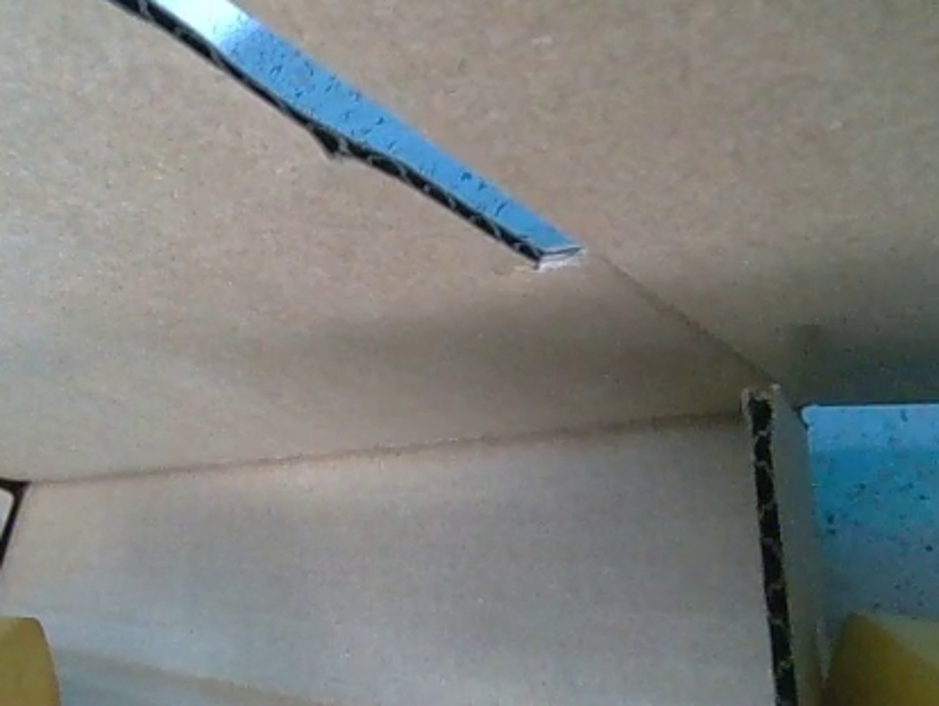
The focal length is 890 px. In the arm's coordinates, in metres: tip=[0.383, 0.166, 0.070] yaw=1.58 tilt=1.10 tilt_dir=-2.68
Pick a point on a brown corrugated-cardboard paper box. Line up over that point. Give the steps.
Brown corrugated-cardboard paper box: at (393, 573)
Going straight down, the gripper lands at: (695, 698)
Offset right in the image ≈ -0.063 m
Offset up in the image ≈ 0.029 m
Image right, in the arm's axes = (cos(yaw), sin(yaw)) = (cos(1.58), sin(1.58)) = (-0.009, 1.000)
Image up, in the arm's axes = (-sin(yaw), cos(yaw)) = (-1.000, -0.009)
Move = offset right * image right + offset up * image up = -0.063 * (-0.009, 1.000) + 0.029 * (-1.000, -0.009) = (-0.028, -0.063) m
New position = tip + move = (0.383, 0.166) + (-0.028, -0.063) = (0.355, 0.103) m
Distance to move = sqrt((-0.028)^2 + (-0.063)^2) = 0.069 m
Lined up before moving (within 0.02 m)? 0.069 >= 0.02, so no
